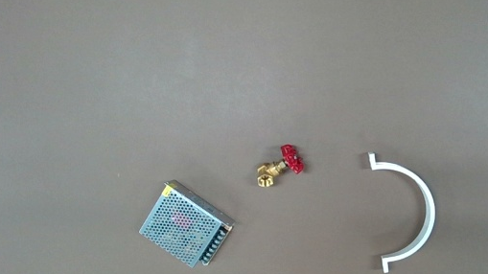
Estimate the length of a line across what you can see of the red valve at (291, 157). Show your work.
Physical size ≈ 4.9 cm
Opposite edges: (283, 145), (300, 171)
Size in the image = √((300 - 283)² + (171 - 145)²) = 31 px
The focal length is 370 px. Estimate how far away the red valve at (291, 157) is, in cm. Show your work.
Distance from the camera = focal length · physical size / size in the image = 370 · 4.9 / 31 = 58.5 cm
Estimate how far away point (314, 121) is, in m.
0.604
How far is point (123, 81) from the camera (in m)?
0.619
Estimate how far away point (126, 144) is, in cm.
63.7
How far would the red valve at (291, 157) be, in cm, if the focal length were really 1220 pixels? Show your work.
Distance from the camera = focal length · physical size / size in the image = 1220 · 4.9 / 31 = 192.8 cm
